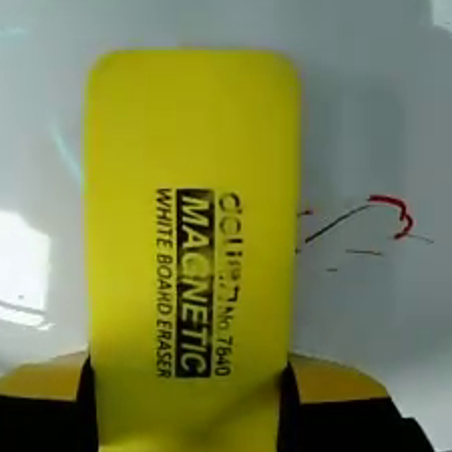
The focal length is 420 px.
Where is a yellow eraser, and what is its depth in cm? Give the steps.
Position in the image: (191, 131)
Edge pixels: (87, 262), (292, 262)
Apparent span = 292 - 87 = 205 px
Physical span: about 4.3 cm
Depth = focal length * physical span / apparent span = 420 * 4.3 / 205 = 8.8 cm
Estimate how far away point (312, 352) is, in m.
0.119
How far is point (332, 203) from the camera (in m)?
0.120
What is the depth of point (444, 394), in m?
0.117
